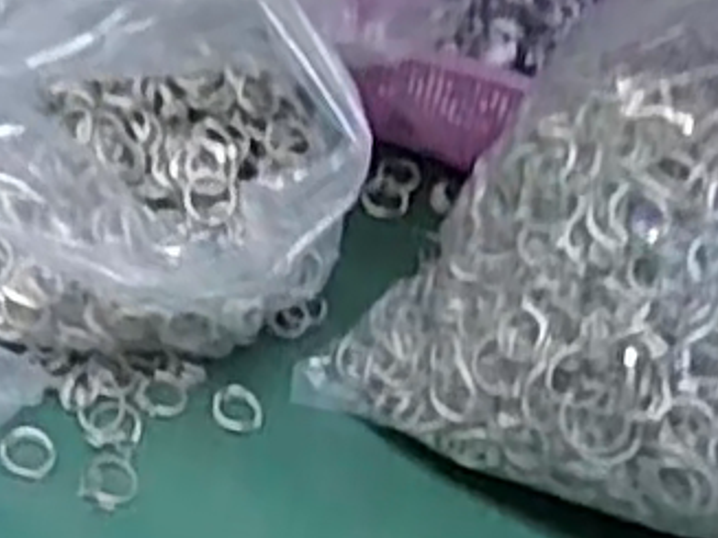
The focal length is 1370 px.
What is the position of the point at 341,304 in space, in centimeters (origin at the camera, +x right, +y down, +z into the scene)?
(-0.9, 1.5, 60.8)

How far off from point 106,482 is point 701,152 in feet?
0.792

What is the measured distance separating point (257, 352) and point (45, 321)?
99 millimetres

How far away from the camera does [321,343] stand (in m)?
0.589

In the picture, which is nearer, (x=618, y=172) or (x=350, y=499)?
(x=618, y=172)

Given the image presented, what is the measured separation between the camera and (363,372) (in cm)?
55.9

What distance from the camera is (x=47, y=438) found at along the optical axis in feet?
1.712

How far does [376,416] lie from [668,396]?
13.0 cm

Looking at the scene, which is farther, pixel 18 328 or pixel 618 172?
pixel 18 328

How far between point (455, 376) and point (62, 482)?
15.3 cm

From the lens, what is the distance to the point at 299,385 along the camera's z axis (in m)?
0.572

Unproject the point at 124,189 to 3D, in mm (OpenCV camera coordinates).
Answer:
(-91, -31, 528)

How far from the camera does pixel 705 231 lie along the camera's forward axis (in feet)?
1.513

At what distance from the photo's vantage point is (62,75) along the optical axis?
0.559m

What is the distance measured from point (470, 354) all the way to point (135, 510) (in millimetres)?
138

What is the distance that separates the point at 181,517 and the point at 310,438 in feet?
0.216

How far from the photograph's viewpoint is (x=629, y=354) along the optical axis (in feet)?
1.514

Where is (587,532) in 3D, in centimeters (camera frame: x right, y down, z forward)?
(8.7, 10.3, 55.4)

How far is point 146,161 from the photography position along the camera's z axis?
547 mm

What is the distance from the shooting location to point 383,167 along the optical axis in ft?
2.249
